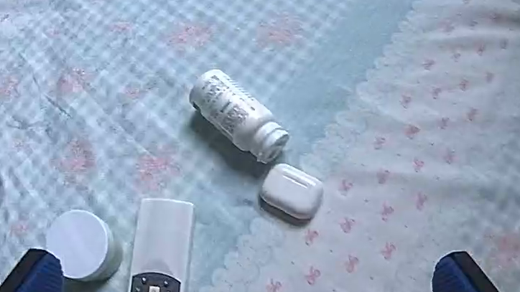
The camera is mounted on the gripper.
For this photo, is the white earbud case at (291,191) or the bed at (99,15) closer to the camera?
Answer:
The white earbud case.
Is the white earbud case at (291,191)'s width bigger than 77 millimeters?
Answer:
No.
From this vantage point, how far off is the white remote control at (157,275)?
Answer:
The depth is 39.9 centimeters.
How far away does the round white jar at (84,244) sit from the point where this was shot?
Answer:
I'd estimate 39.3 centimeters.
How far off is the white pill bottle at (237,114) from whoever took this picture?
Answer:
Roughly 43.1 centimeters.
